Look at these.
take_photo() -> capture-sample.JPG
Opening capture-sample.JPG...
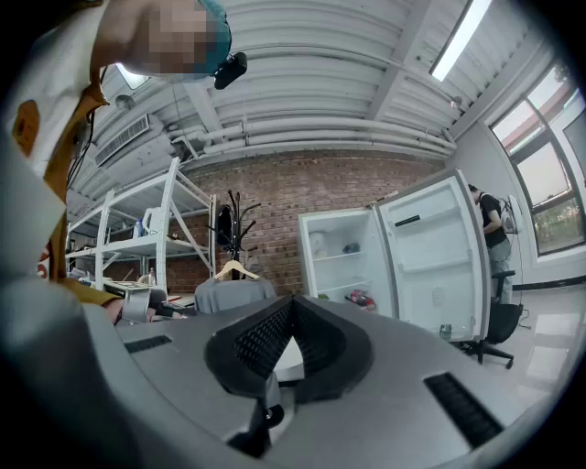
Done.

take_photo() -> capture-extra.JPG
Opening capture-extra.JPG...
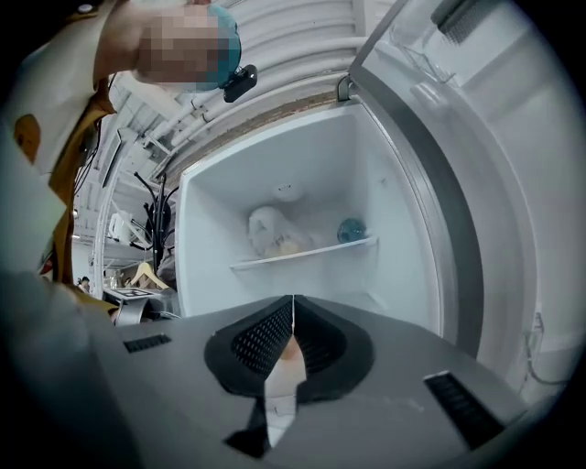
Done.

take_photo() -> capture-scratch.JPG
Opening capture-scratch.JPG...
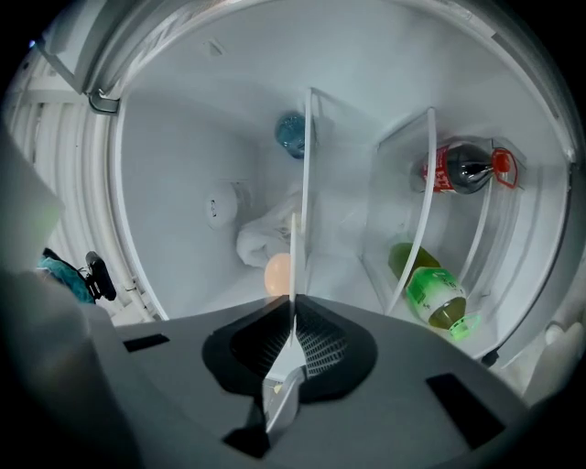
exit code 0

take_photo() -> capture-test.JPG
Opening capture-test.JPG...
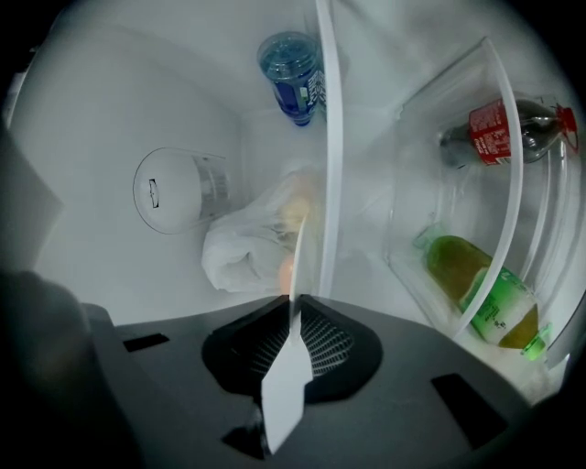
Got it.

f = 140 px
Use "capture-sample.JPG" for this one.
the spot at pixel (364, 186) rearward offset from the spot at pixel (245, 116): 1.0 feet
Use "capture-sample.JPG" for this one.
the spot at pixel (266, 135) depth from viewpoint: 4.2 feet
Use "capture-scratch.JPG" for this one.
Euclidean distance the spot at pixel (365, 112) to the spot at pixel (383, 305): 1.4 feet
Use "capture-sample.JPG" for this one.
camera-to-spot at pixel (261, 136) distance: 4.1 feet
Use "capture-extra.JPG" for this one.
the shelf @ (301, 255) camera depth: 1.1 feet
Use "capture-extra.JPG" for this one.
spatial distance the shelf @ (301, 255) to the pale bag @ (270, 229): 0.6 feet
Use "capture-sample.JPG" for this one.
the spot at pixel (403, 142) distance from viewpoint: 4.6 feet
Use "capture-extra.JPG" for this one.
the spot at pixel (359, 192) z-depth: 1.1 feet
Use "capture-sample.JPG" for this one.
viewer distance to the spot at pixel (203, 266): 4.1 feet
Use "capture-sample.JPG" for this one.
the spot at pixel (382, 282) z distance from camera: 2.4 feet
